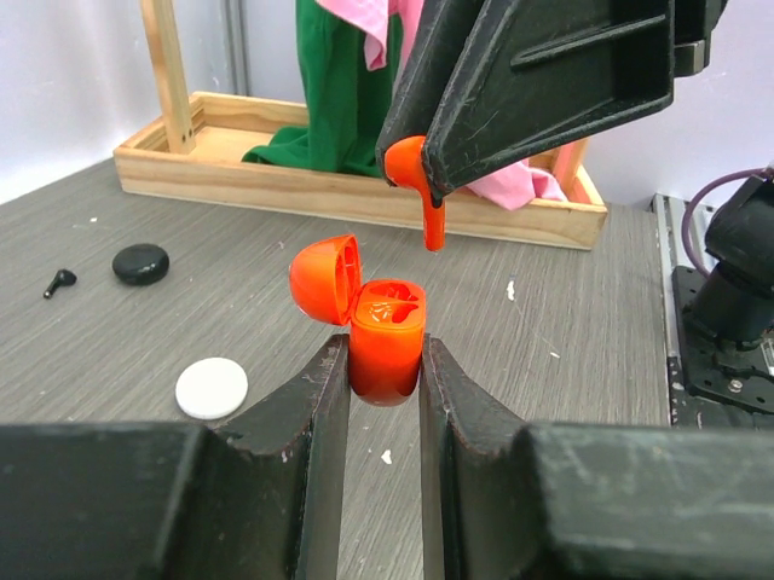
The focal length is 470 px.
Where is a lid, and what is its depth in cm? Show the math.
Pixel: (327, 274)
Opposite edges: (325, 239), (325, 322)
Span in the image = 322 - 239 = 83 px
Actual span ≈ 2.2 cm
Distance from the camera = focal length · actual span / span in the image = 470 · 2.2 / 83 = 12.5 cm
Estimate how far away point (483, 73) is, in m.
0.11
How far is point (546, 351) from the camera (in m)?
0.42
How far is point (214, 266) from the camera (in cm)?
47.1
